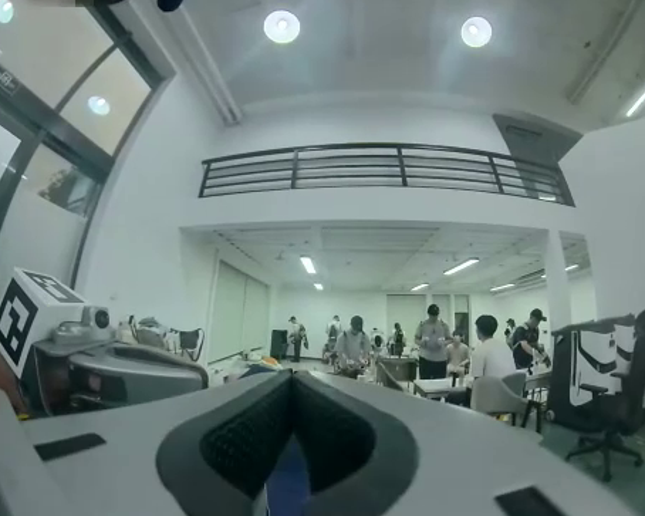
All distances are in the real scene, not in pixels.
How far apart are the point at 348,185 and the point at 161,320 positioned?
3.462 metres

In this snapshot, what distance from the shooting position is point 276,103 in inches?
151.53

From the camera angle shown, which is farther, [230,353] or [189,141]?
[230,353]

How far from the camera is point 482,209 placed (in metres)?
2.670

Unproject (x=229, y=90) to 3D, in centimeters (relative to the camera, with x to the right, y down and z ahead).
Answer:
(-175.8, -342.3, 347.2)

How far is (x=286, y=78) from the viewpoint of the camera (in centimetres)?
343.4

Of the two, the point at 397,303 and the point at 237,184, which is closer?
the point at 237,184

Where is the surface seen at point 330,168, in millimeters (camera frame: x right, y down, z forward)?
(143, -1405, 3274)

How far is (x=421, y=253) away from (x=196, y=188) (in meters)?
4.676

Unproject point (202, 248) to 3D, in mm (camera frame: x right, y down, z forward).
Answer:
(-2228, -201, 3625)

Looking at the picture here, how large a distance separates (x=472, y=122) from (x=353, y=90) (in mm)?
2485

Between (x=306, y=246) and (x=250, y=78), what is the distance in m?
3.544

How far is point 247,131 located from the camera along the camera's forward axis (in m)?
3.894

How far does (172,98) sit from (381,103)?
385.2 cm

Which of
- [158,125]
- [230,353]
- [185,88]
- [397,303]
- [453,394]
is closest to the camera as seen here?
[453,394]

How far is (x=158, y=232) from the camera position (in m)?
2.545

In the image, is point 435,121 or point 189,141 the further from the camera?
point 435,121

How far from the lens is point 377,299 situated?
22.543 ft

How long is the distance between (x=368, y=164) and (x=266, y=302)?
535.9 centimetres

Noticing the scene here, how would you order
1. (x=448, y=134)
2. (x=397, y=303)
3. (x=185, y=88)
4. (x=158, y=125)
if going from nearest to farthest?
(x=158, y=125) < (x=185, y=88) < (x=448, y=134) < (x=397, y=303)

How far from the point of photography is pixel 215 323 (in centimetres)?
400.5

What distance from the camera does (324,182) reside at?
3.222 metres

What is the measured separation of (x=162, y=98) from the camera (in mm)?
2305
